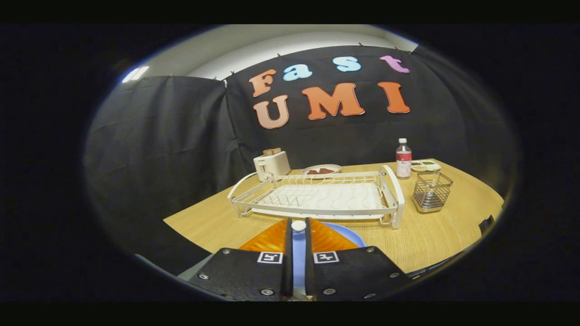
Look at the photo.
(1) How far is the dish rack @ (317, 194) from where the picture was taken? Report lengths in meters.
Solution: Approximately 0.520 m.
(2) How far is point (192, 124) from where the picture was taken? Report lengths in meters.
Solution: Approximately 0.808 m.
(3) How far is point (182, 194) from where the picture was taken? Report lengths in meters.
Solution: Approximately 0.753 m.
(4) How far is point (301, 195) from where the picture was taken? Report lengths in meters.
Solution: Approximately 0.540 m.
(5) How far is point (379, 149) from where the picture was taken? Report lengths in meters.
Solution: Approximately 0.741 m.
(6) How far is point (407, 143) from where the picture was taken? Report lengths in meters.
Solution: Approximately 0.660 m.
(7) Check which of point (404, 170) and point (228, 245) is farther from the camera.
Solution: Looks like point (404, 170).
